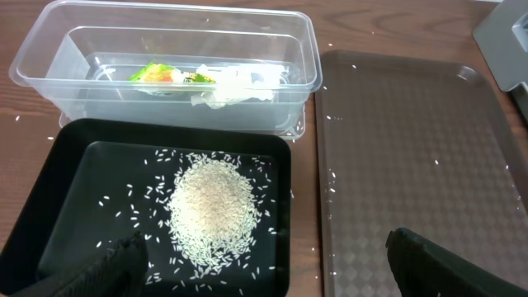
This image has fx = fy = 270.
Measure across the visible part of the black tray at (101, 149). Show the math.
Physical size ~ 27.5 cm
Opposite edges: (24, 206), (288, 209)
Size in the image = sqrt((288 - 24)**2 + (209 - 206)**2) = 264 px
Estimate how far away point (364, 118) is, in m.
0.406
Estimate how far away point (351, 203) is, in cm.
34.3
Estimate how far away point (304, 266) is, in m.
0.307
